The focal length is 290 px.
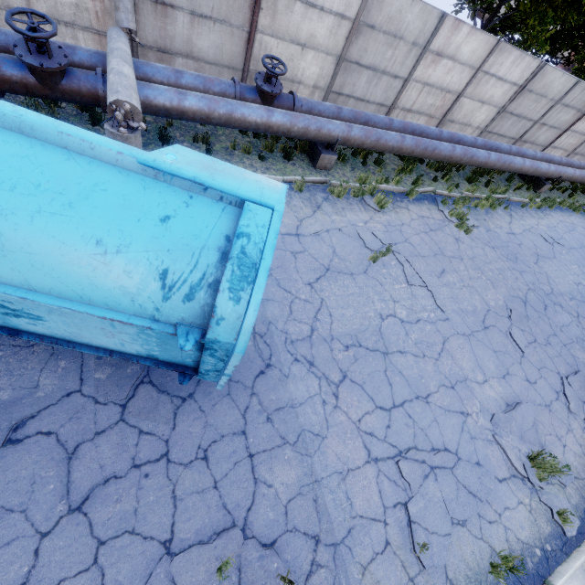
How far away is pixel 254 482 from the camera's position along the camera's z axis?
3916mm

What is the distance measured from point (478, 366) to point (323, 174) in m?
6.47

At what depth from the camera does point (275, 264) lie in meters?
6.14

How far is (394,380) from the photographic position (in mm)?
5539

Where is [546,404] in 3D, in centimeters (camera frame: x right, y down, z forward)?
(567, 250, 654)

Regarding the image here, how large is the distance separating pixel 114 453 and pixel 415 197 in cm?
1024

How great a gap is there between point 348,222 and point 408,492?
594 cm

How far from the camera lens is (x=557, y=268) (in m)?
10.5

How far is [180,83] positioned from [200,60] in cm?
223

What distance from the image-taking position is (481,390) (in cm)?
612

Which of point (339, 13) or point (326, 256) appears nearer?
point (326, 256)

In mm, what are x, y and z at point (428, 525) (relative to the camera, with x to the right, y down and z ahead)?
(1990, 3411, 4289)

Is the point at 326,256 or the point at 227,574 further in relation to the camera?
the point at 326,256

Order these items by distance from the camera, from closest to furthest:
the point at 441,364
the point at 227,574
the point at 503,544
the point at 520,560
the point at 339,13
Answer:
the point at 227,574 < the point at 520,560 < the point at 503,544 < the point at 441,364 < the point at 339,13

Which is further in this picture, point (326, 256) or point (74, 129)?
point (326, 256)

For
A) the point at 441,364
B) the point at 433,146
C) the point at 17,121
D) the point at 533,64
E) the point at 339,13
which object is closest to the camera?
the point at 17,121

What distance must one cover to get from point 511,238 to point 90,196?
12.6 m

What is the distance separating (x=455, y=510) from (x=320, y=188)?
24.6ft

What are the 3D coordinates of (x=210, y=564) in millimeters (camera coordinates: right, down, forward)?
(-928, 3083, 3316)

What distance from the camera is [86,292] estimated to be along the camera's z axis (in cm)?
245

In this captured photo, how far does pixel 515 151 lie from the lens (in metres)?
12.5

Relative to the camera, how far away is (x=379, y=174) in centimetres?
988

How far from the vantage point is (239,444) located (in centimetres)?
410
